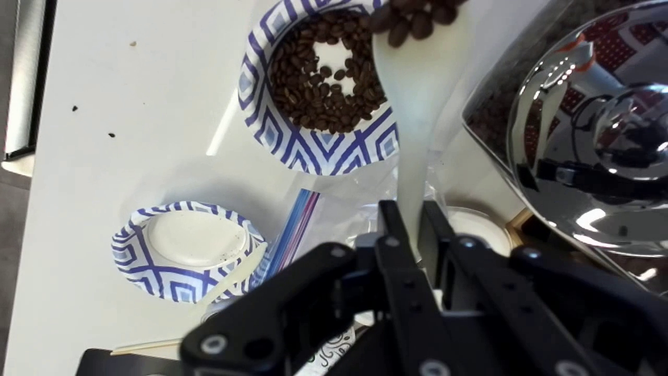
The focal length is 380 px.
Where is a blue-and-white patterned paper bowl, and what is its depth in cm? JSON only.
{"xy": [177, 282], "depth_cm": 42.2}
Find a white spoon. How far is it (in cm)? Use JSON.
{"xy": [420, 67], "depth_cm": 15.0}
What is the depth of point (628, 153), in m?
0.194
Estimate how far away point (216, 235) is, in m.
0.413
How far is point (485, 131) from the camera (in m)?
0.269
